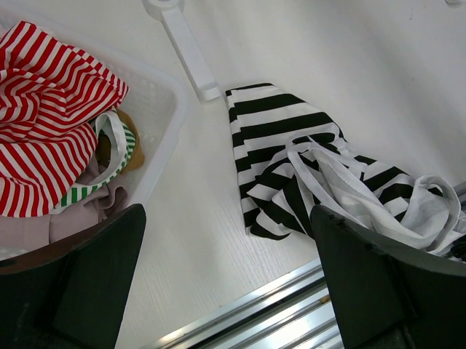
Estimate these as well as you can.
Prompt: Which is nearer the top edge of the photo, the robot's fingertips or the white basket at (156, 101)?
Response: the white basket at (156, 101)

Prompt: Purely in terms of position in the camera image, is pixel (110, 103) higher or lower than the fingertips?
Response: higher

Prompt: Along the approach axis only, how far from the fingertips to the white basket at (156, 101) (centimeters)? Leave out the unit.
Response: 20.9

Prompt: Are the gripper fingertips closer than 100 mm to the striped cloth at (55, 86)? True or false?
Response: false

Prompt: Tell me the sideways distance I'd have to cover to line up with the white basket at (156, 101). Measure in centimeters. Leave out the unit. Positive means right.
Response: -9.4

